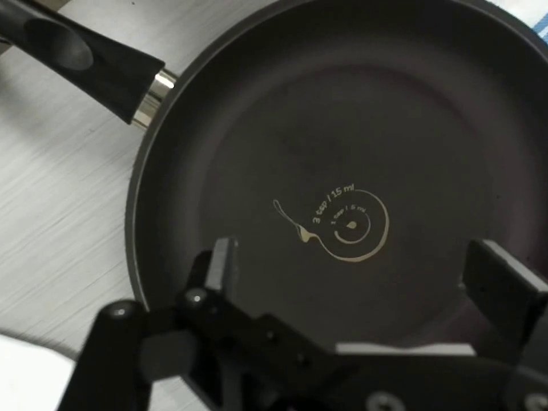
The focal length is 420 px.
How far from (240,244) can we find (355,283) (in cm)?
9.4

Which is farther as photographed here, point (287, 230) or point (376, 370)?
point (287, 230)

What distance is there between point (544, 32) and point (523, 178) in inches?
3.82

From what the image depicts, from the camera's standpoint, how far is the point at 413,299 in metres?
0.32

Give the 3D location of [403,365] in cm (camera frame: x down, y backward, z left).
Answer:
(3.6, -9.3, -2.9)

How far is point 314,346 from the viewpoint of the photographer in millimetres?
90

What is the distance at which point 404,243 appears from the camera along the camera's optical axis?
314 millimetres

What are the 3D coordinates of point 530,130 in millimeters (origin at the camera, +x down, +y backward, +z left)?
(-45, -253, -154)

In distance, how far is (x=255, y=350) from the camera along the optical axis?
0.287 feet

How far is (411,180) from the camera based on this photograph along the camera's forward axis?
0.990 ft

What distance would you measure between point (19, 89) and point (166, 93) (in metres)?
0.12

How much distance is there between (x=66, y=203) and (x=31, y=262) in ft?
0.18

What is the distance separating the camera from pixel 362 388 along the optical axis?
0.07 metres

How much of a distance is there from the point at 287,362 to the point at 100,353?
41mm

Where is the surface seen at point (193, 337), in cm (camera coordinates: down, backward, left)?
(3.5, -11.0, 2.1)

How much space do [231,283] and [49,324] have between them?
0.847ft

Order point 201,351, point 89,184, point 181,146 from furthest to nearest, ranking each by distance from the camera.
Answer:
point 89,184, point 181,146, point 201,351

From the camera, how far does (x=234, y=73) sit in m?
0.25

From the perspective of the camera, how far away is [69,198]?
0.31m

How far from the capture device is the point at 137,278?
10.06 inches

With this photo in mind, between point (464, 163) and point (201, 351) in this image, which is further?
point (464, 163)

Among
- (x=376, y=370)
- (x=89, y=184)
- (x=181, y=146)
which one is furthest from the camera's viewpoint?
(x=89, y=184)
